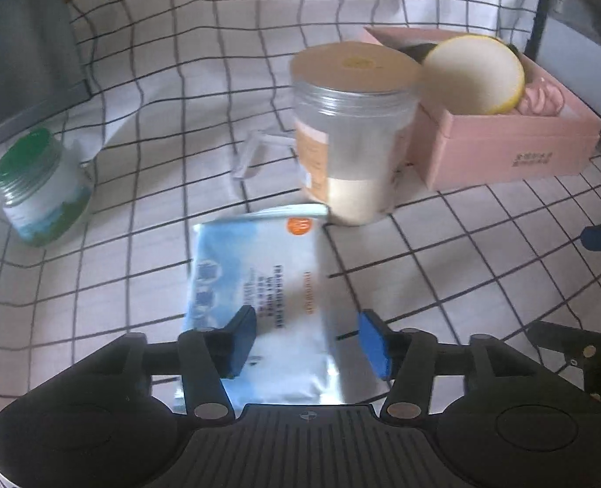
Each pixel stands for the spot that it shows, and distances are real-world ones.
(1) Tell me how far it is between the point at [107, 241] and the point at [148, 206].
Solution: 4.4 centimetres
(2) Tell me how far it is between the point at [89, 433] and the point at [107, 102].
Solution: 32.9 centimetres
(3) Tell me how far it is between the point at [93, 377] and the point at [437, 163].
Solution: 22.3 centimetres
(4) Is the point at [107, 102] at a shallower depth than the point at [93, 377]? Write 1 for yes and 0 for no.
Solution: 0
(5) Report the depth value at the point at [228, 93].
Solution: 28.8 centimetres
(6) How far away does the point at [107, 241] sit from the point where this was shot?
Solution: 22.3 centimetres
